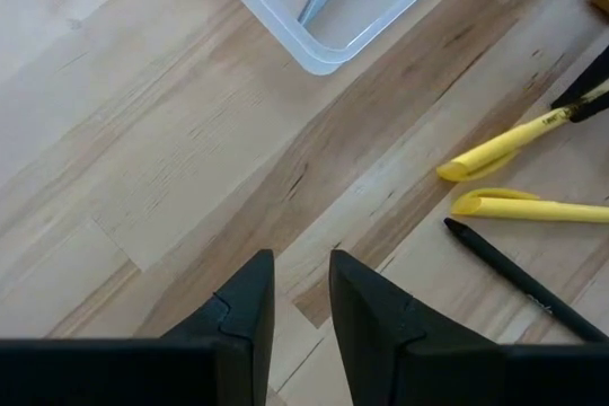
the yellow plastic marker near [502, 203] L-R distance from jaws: Right: 123 millimeters
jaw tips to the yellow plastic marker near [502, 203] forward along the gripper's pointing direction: 102 millimeters
